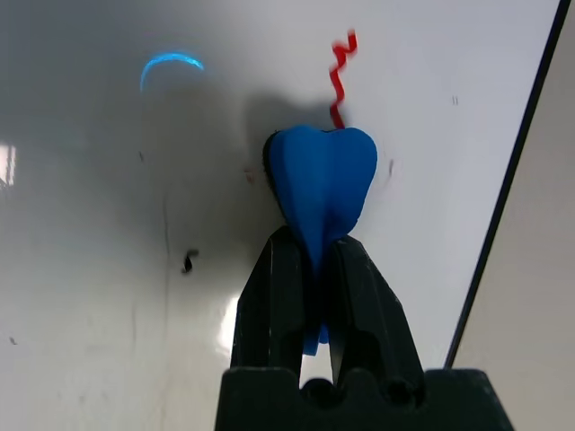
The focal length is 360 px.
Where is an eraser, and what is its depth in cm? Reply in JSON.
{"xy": [323, 180], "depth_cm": 10.9}
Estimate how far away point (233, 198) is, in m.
0.127
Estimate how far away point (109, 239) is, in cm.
11.4
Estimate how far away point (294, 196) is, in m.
0.107
